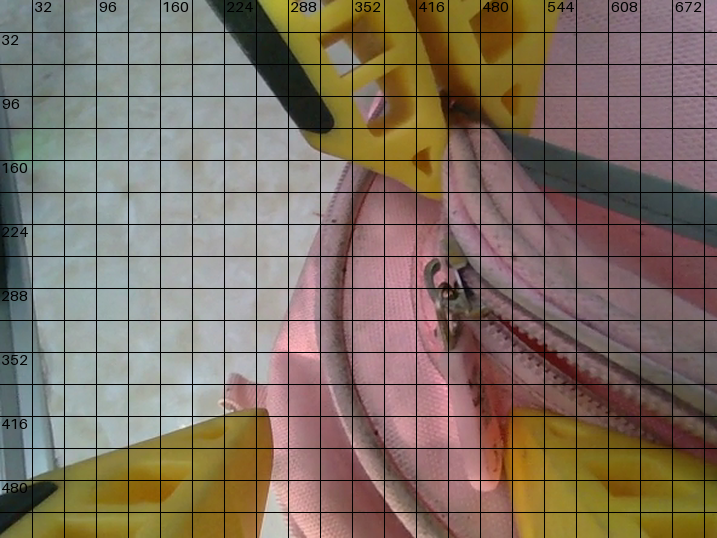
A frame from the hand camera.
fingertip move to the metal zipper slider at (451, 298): Right 1.0 centimetres / up 3.2 centimetres / back 0.2 centimetres
